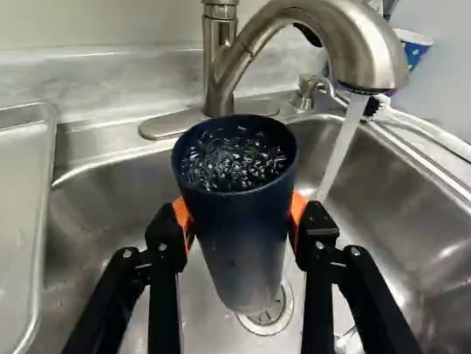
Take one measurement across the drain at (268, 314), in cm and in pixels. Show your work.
Real span ≈ 9.5 cm
Endpoints: (248, 330), (293, 297)
Span in pixels = √((293 − 248)² + (330 − 297)²) = 56 px
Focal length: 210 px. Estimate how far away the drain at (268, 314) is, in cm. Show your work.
Depth = focal length × real span ÷ span in pixels = 210 × 9.5 ÷ 56 = 35.6 cm
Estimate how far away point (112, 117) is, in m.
0.347
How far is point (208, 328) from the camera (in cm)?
33.6
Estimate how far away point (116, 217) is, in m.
0.332
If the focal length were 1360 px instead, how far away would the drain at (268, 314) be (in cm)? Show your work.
Depth = focal length × real span ÷ span in pixels = 1360 × 9.5 ÷ 56 = 230.7 cm
